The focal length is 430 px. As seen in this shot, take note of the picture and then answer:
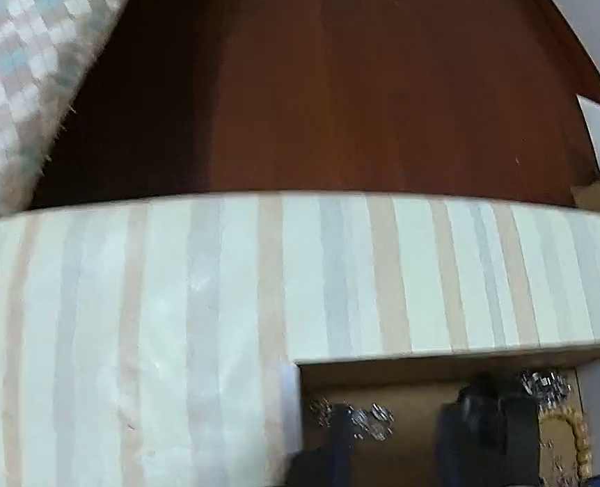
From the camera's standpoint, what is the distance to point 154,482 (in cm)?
18.3

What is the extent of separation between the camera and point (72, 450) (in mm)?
187

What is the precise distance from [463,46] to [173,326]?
1087 mm

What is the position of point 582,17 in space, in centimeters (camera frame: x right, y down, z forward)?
(77.3, -72.0, 93.5)

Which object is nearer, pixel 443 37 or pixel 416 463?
pixel 416 463

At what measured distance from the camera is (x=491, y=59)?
38.88 inches

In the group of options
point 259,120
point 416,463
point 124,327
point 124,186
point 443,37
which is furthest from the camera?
point 443,37

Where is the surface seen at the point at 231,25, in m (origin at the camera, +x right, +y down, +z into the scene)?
(-0.197, -0.554, 0.982)

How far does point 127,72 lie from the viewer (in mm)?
905

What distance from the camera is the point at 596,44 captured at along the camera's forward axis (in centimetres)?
89.6

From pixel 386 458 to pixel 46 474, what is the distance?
189 mm

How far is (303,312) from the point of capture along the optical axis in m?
0.223

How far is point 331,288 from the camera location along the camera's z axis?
22.9cm

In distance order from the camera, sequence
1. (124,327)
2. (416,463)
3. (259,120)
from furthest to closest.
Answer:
1. (259,120)
2. (124,327)
3. (416,463)

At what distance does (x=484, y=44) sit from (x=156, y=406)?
3.862 feet

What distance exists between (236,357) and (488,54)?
110.3 cm

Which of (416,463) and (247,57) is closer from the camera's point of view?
(416,463)

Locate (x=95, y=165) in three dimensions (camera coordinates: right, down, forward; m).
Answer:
(-0.420, -0.167, 0.791)

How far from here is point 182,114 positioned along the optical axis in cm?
84.7

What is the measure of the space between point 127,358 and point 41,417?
66 millimetres

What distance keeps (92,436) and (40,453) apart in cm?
3.9

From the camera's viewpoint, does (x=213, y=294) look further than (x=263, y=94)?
No

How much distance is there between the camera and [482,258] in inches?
9.44
